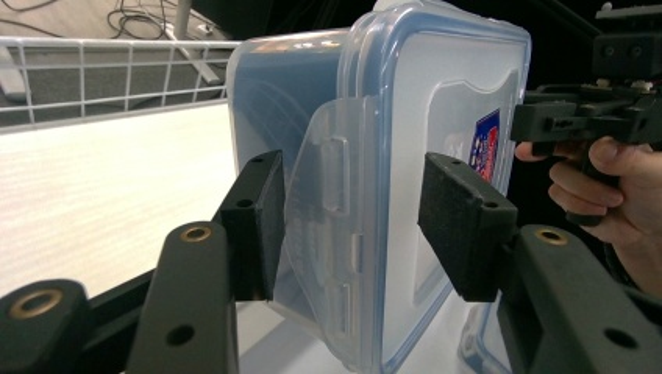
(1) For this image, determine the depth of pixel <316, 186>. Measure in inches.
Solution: About 4.7 inches.
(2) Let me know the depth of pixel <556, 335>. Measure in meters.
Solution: About 0.053 meters.
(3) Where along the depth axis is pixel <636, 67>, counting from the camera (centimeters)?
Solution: About 23.1 centimeters.
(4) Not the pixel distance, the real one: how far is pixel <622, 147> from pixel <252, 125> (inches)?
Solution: About 8.9 inches.
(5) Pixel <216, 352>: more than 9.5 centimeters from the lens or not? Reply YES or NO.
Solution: NO.
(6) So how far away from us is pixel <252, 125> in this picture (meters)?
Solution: About 0.143 meters.
